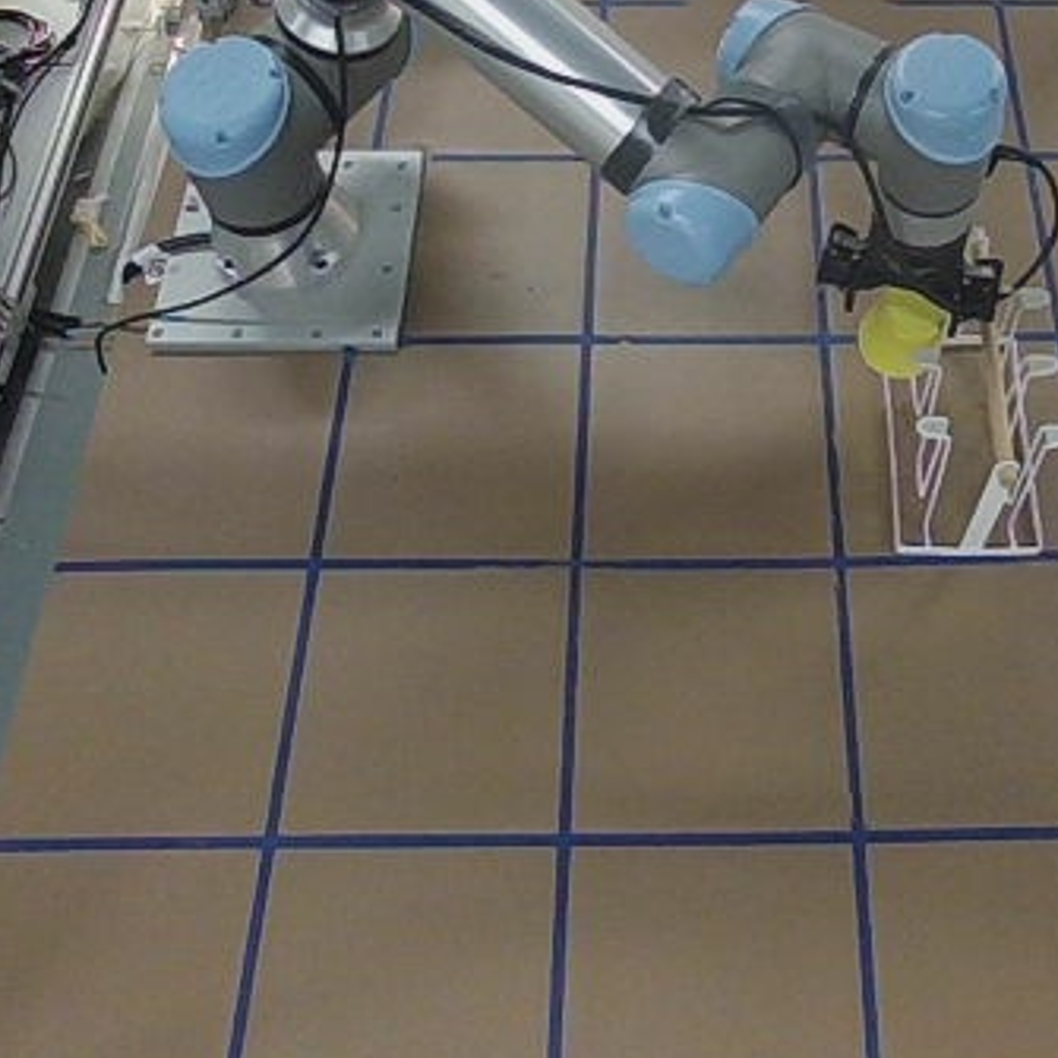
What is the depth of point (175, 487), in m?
1.100
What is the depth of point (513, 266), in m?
1.226
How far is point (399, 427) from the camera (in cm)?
113.3
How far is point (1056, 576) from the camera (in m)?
1.053
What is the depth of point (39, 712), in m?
0.999
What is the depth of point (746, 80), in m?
0.755
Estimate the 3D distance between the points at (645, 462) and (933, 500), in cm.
27.4
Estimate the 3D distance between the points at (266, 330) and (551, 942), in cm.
64.9
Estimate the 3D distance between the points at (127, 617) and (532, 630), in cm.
36.1
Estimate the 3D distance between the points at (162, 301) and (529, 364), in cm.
38.3
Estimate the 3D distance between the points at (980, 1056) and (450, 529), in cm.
61.4
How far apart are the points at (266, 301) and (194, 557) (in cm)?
27.3
